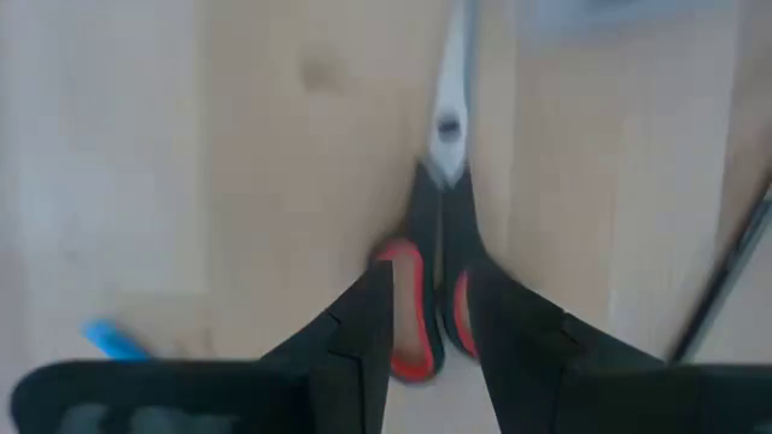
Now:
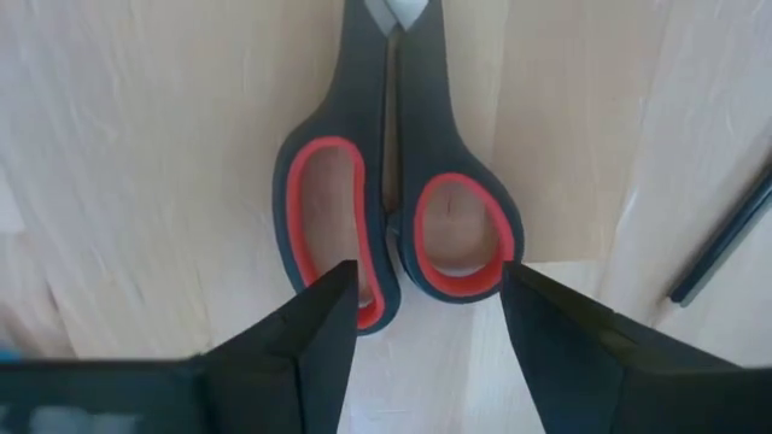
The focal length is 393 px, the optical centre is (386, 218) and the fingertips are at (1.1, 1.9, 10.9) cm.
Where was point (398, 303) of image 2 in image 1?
[445, 359]
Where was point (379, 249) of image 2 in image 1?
[431, 323]
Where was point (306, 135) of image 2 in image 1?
[385, 239]
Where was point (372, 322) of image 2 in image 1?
[425, 373]
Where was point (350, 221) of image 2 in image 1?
[412, 304]
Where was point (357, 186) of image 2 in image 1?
[417, 277]
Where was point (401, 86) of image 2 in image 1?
[445, 216]
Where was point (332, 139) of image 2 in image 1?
[401, 240]
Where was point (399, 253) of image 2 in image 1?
[445, 326]
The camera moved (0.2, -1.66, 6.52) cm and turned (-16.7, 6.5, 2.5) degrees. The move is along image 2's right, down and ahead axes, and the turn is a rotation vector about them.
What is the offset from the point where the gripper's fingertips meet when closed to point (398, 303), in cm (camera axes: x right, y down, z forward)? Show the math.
In image 1: (445, 359)
Lens distortion: small
With the camera's turn undone = (445, 359) rotated by (16.7, -6.5, -2.5) degrees = (401, 236)
Parallax in y = 236 - 303 = -67 px
Pixels from centre = 236 - 218 = 18 px
Depth = (focal length · move down - pixels from centre · move ahead) / parallax = (393 · (-1.66) - 18 · 6.52) / (-67) = (-652.38 - 117.36) / (-67) = -769.74 / (-67) = 11.5 cm
Right of the camera = (x - centre x) · depth / focal length = (398 - 386) · 11.5 / 393 = 0.4 cm
Down from the camera = (y - centre y) · depth / focal length = (303 - 218) · 11.5 / 393 = 2.5 cm
From the fingertips = (right, down, depth) - fingertips = (0.4, 2.5, 11.5) - (1.1, 1.9, 10.9) = (-0.7, 0.6, 0.6) cm
Would the fingertips close on that exact spot? yes
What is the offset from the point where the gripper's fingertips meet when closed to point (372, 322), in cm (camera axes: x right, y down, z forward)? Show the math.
In image 1: (425, 373)
Lens distortion: small
With the camera's turn undone = (425, 373) rotated by (16.7, -6.5, -2.5) degrees = (383, 250)
Parallax in y = 250 - 322 = -72 px
Pixels from centre = 250 - 218 = 32 px
Depth = (focal length · move down - pixels from centre · move ahead) / parallax = (393 · (-1.66) - 32 · 6.52) / (-72) = (-652.38 - 208.64) / (-72) = -861.02 / (-72) = 12.0 cm
Right of the camera = (x - centre x) · depth / focal length = (372 - 386) · 12.0 / 393 = -0.4 cm
Down from the camera = (y - centre y) · depth / focal length = (322 - 218) · 12.0 / 393 = 3.2 cm
From the fingertips = (right, down, depth) - fingertips = (-0.4, 3.2, 12.0) - (1.1, 1.9, 10.9) = (-1.5, 1.3, 1.1) cm
Would the fingertips close on that exact spot? maybe
